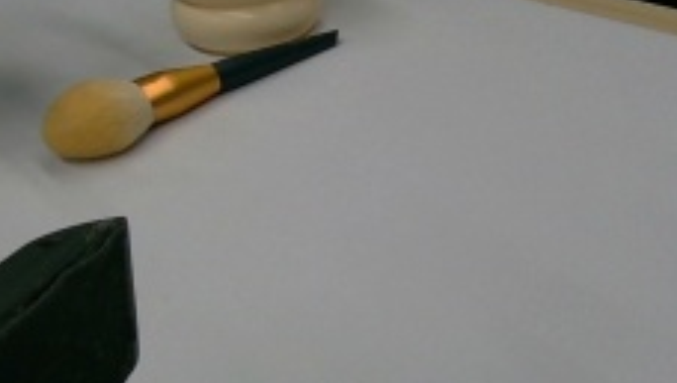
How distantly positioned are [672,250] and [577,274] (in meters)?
0.041

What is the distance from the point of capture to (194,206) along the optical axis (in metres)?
0.303

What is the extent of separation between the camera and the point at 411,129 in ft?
1.104

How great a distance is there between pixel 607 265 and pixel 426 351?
8.2 centimetres

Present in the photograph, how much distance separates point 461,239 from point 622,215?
0.070m

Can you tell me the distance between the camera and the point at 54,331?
0.235 feet

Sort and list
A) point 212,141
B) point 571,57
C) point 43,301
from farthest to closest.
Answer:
point 571,57 > point 212,141 > point 43,301

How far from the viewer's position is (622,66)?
36.7 centimetres

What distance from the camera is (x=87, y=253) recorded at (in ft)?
0.258

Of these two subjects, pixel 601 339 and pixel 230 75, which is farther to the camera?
pixel 230 75

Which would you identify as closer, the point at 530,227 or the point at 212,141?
the point at 530,227

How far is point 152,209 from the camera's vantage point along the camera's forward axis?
30.5 cm

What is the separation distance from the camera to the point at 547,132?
1.056ft

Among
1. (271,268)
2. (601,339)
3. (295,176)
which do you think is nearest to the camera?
(601,339)

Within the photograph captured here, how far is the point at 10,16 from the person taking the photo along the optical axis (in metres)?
0.517

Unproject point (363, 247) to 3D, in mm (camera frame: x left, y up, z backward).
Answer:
(-11, -23, -268)

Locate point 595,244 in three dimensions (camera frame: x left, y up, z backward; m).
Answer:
(-0.104, -0.022, -0.254)

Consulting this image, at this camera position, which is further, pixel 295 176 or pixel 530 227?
pixel 295 176

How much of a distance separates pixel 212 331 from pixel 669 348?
16.2 cm

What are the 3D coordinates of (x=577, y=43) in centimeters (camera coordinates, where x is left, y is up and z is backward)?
(-15.1, 9.3, -39.5)

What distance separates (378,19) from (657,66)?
18.9 centimetres

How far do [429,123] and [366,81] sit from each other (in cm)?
6.0

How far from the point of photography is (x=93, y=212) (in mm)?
306
